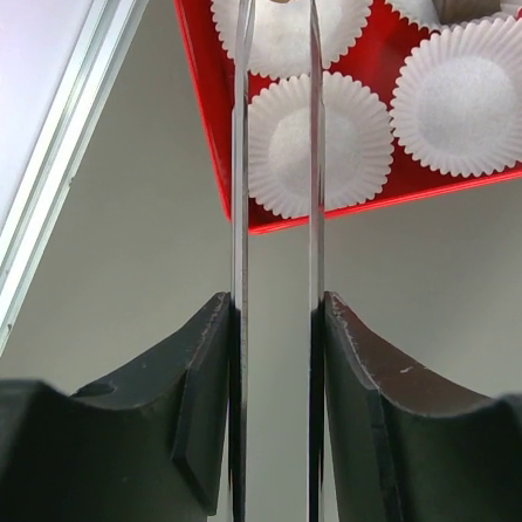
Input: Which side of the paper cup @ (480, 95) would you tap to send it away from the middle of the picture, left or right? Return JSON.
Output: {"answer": "left"}
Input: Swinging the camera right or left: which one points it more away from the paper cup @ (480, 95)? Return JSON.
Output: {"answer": "left"}
